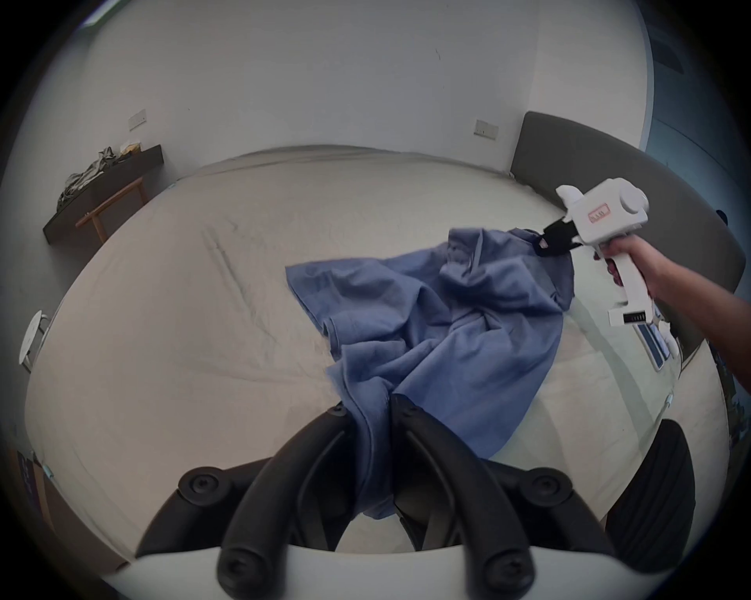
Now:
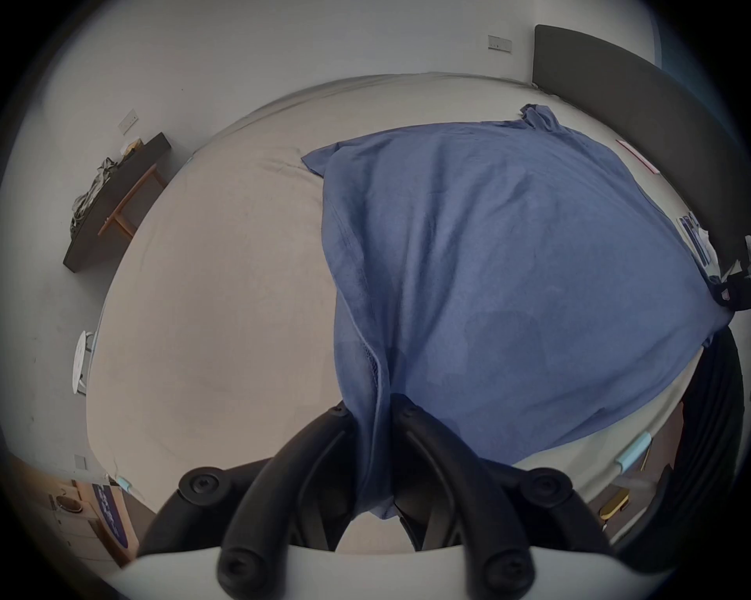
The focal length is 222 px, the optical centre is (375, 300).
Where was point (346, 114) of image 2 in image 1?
[298, 195]
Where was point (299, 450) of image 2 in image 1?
on the gripper
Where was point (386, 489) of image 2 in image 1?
on the gripper
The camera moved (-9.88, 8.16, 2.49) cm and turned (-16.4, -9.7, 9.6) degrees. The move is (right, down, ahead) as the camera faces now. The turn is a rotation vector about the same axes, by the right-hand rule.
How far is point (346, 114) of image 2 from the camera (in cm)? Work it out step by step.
In image 1: (298, 195)
Lens distortion: too large to triangulate
Depth ≈ 41.6 cm
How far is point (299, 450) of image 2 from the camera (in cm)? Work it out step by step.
In image 1: it moves with the camera, so can't triangulate
Depth ≈ 5.9 cm
